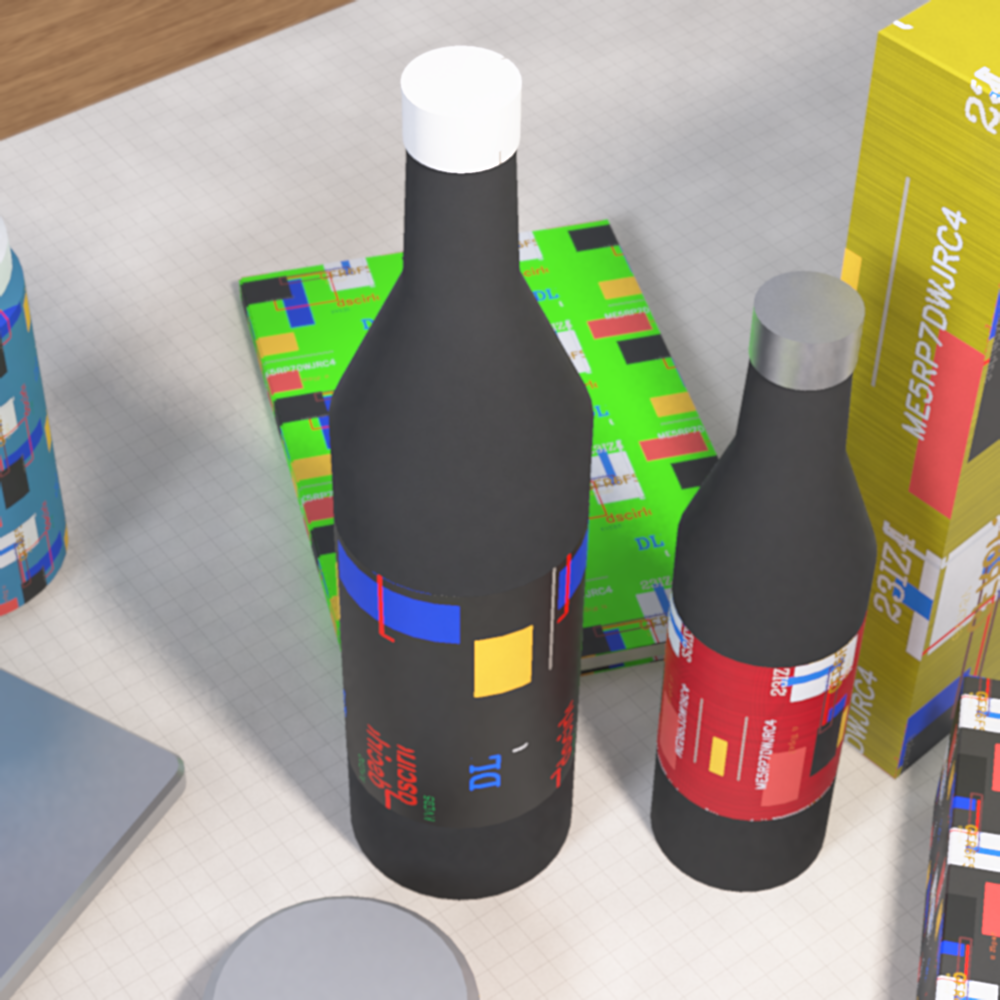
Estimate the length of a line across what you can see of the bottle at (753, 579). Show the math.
True size ≈ 5.8 cm
Opposite edges: (673, 571), (870, 591)
Size in pixels = √((870 − 673)² + (591 − 571)²) = 198 px
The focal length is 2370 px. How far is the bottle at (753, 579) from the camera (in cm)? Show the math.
Depth = focal length × true size / size in pixels = 2370 × 5.8 / 198 = 69.4 cm
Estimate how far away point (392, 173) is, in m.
1.05
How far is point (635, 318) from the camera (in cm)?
97.2
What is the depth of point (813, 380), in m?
0.64
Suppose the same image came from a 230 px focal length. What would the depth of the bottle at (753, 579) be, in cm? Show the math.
Depth = focal length × true size / size in pixels = 230 × 5.8 / 198 = 6.7 cm
